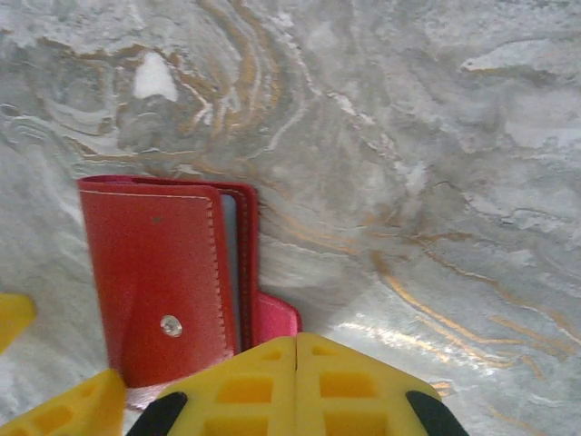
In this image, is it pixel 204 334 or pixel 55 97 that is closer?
pixel 204 334

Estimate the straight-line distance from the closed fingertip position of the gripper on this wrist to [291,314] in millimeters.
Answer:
37

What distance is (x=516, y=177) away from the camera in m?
0.10

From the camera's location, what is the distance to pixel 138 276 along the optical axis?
0.13 meters

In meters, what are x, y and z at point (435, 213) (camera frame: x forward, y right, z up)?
(0.107, 0.043, 0.002)

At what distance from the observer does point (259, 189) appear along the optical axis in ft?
0.42

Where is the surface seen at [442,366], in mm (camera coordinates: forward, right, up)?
(115, 49, -49)

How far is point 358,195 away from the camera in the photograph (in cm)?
11.5

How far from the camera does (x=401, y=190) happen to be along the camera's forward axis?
10.9cm

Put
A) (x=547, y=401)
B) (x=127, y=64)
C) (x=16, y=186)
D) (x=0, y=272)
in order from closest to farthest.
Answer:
1. (x=547, y=401)
2. (x=127, y=64)
3. (x=16, y=186)
4. (x=0, y=272)

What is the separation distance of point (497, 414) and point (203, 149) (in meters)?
0.14

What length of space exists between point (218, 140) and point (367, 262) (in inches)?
2.72

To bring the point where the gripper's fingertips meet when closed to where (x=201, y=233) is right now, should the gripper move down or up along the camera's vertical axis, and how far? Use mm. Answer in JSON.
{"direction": "up", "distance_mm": 31}

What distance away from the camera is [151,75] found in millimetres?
137

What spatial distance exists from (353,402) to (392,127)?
0.08 meters

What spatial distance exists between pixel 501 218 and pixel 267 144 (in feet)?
0.25

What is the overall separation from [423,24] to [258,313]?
109 mm

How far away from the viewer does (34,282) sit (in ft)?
0.65

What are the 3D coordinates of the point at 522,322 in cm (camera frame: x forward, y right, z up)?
(10.3, 6.8, -3.1)

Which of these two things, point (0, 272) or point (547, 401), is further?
point (0, 272)

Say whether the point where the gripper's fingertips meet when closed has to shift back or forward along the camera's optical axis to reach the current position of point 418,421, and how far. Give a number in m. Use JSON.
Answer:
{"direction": "back", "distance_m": 0.039}

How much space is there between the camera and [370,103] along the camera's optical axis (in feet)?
0.35

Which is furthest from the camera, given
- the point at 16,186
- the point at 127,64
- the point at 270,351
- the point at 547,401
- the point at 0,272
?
the point at 0,272

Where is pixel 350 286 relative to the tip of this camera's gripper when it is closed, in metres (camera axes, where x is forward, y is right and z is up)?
(0.029, 0.019, 0.012)

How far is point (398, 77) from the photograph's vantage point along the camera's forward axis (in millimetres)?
103

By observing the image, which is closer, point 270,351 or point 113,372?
point 270,351

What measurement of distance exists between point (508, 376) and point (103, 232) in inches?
5.65
